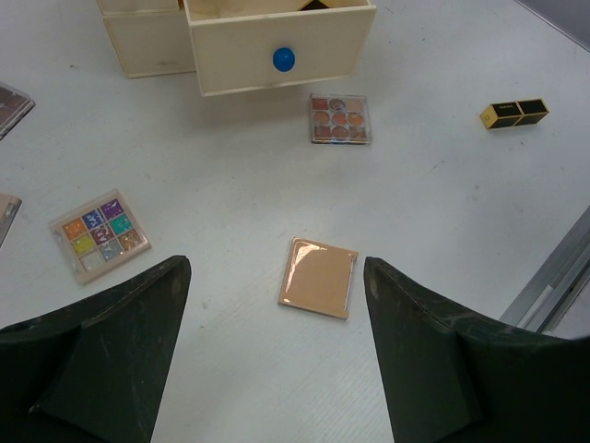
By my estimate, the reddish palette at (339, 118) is 42.9cm from the camera.
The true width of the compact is 6.3cm.
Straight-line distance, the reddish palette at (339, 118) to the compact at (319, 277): 19.6cm.
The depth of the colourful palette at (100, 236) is 34.7cm.
